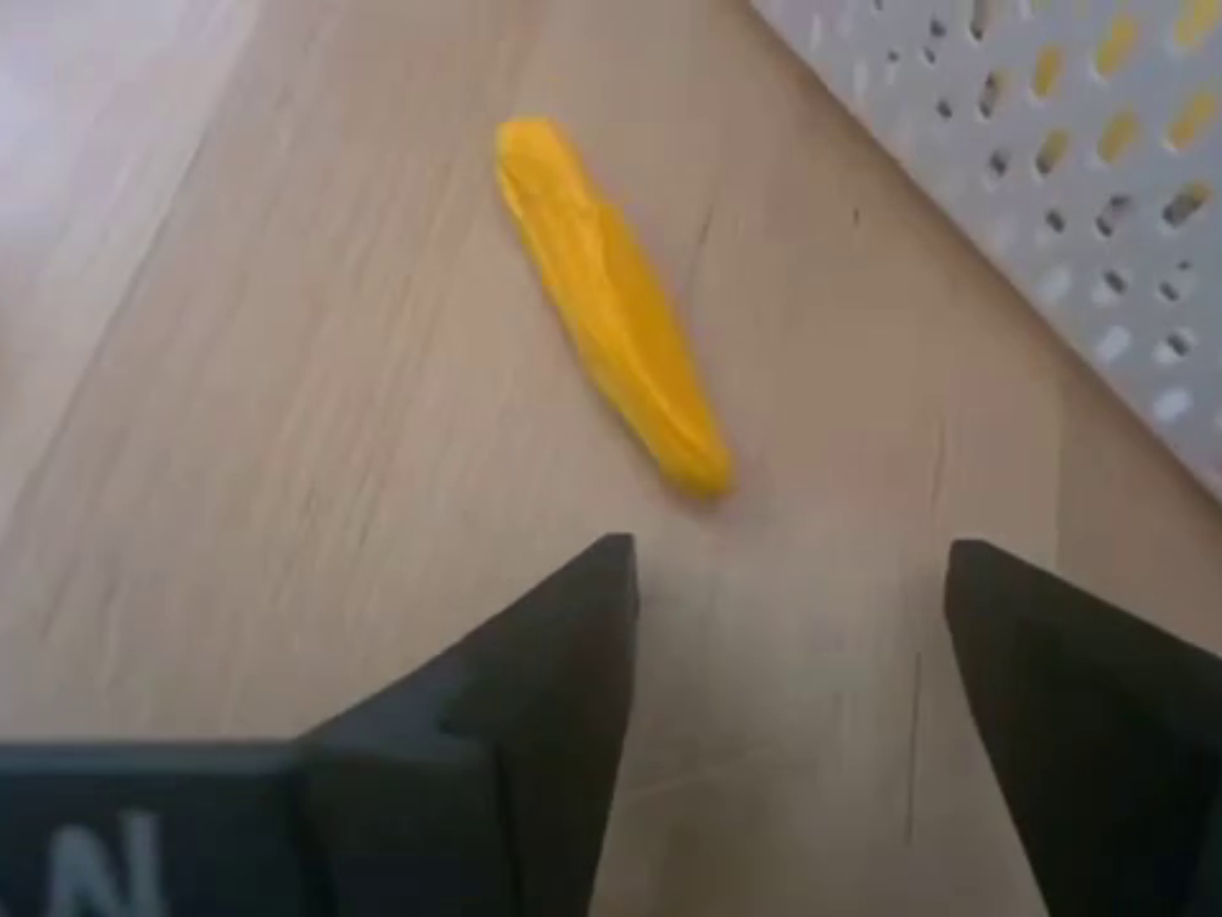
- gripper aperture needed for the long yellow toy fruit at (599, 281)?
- about 1.5 centimeters
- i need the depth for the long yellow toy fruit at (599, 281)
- about 11.8 centimeters
